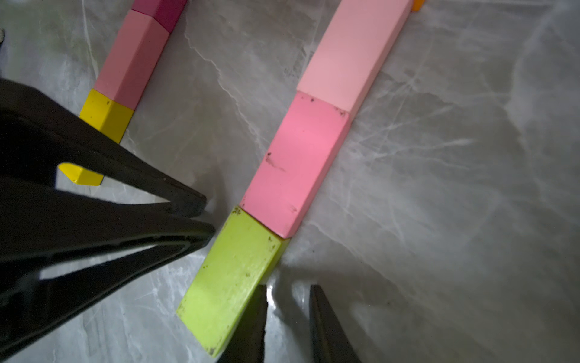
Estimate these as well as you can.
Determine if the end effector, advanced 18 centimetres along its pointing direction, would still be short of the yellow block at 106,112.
No
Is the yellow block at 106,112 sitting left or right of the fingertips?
Pretty sure it's left.
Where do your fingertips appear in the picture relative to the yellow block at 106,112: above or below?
In the picture, the fingertips are below the yellow block at 106,112.
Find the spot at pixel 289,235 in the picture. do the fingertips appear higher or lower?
In the picture, the fingertips appear lower than the spot at pixel 289,235.
